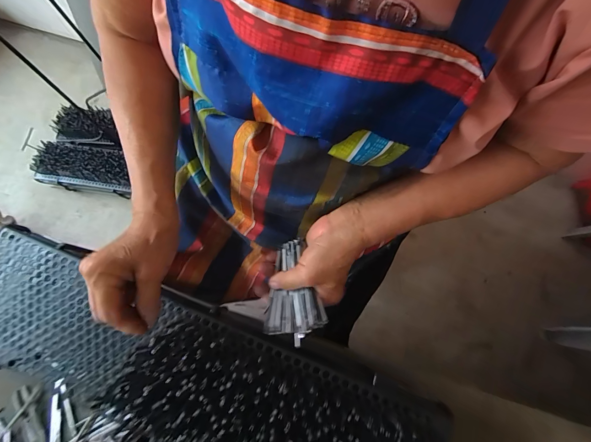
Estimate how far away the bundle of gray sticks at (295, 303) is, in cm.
31.4
